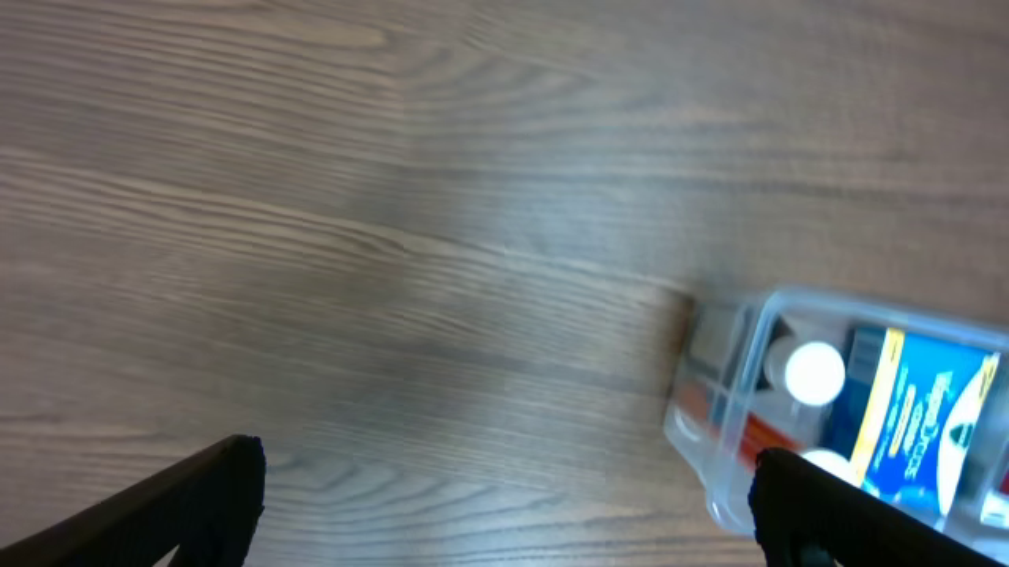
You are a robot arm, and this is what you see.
**0.73 inches: is the white cap seen at (814, 364) wider than that?**
Yep

**Estimate the true distance between the white cap seen at (814, 364) and the container seen at (733, 416).**
Around 1.8 inches

